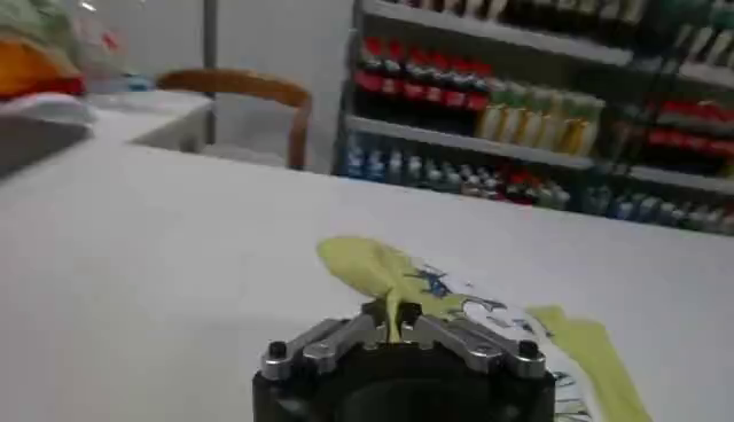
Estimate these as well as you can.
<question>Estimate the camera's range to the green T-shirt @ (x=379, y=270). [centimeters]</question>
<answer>36.9</answer>
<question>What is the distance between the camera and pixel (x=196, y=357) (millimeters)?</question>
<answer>260</answer>
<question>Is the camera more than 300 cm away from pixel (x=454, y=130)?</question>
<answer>No</answer>
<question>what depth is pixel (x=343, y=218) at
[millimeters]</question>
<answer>479</answer>
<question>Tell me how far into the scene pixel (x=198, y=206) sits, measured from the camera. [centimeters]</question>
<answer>44.4</answer>
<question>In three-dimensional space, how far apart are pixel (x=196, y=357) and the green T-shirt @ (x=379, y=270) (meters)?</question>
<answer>0.175</answer>
